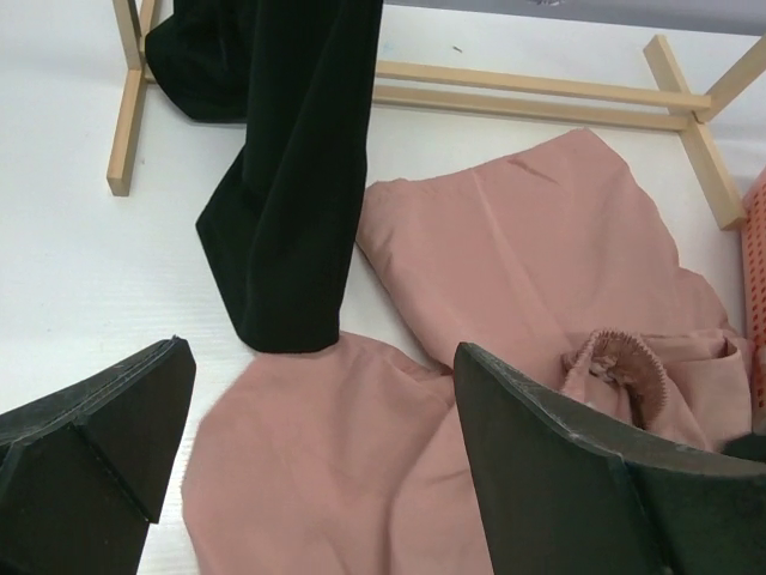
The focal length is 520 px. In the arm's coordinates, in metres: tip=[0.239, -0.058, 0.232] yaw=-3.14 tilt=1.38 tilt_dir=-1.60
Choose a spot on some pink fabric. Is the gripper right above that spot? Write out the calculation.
Pink fabric: pixel (518, 248)
Spot straight below the gripper: (279, 474)
Error right in the image ≈ 0.204 m
Error up in the image ≈ 0.204 m
Image right, in the arm's axes = (cos(yaw), sin(yaw)) = (cos(-3.14), sin(-3.14)) = (-1.000, -0.002)
Image up, in the arm's axes = (-sin(yaw), cos(yaw)) = (0.002, -1.000)
Move = error right * image right + error up * image up = 0.204 * (-1.000, -0.002) + 0.204 * (0.002, -1.000) = (-0.204, -0.204) m
Target = tip + move = (0.239, -0.058) + (-0.204, -0.204) = (0.035, -0.262) m
Length of the move = sqrt((-0.204)^2 + (-0.204)^2) = 0.288 m
Lined up (within 0.02 m)? 0.288 >= 0.02, so no
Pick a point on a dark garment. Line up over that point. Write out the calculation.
Dark garment: pixel (279, 221)
Spot straight below the gripper: (279, 474)
Error right in the image ≈ -0.014 m
Error up in the image ≈ 0.118 m
Image right, in the arm's axes = (cos(yaw), sin(yaw)) = (cos(-3.14), sin(-3.14)) = (-1.000, -0.002)
Image up, in the arm's axes = (-sin(yaw), cos(yaw)) = (0.002, -1.000)
Move = error right * image right + error up * image up = -0.014 * (-1.000, -0.002) + 0.118 * (0.002, -1.000) = (0.014, -0.118) m
Target = tip + move = (0.239, -0.058) + (0.014, -0.118) = (0.253, -0.176) m
Length of the move = sqrt(0.014^2 + (-0.118)^2) = 0.119 m
Already lined up (within 0.02 m)? 0.119 >= 0.02, so no
